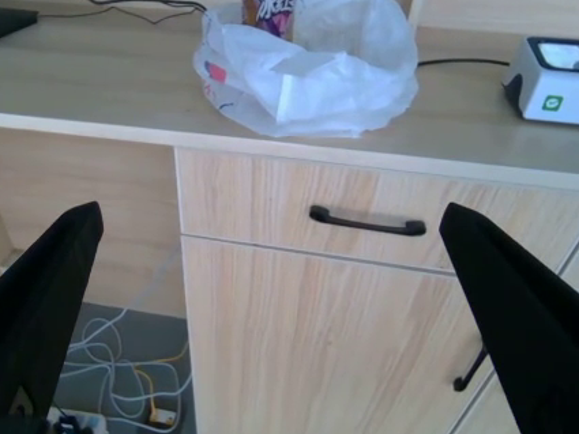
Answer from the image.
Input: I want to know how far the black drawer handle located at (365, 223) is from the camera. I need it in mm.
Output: About 463 millimetres
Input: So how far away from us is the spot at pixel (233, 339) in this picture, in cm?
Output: About 62.2 centimetres
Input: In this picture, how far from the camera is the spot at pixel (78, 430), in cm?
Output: About 97.5 centimetres
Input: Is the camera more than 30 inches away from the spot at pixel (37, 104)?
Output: No
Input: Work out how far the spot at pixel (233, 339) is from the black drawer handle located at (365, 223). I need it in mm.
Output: About 277 millimetres
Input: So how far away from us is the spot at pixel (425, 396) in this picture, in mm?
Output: About 642 millimetres
